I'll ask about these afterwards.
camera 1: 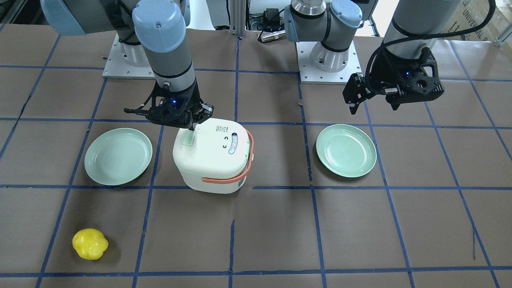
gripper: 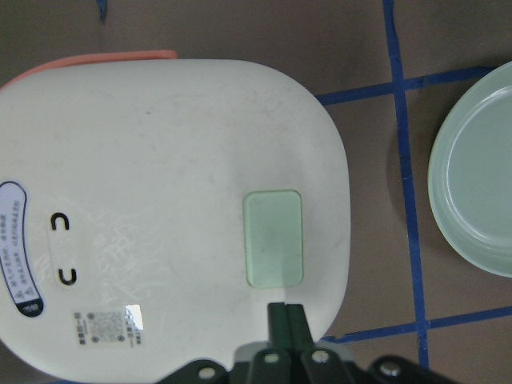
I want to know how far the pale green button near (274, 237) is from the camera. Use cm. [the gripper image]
16.6 cm.
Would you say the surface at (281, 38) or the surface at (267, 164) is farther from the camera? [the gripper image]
The surface at (281, 38).
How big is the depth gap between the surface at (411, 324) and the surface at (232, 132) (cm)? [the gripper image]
22.0 cm.
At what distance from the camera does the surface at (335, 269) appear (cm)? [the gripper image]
17.5 cm.
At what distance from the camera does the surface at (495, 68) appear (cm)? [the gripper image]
31.0 cm.
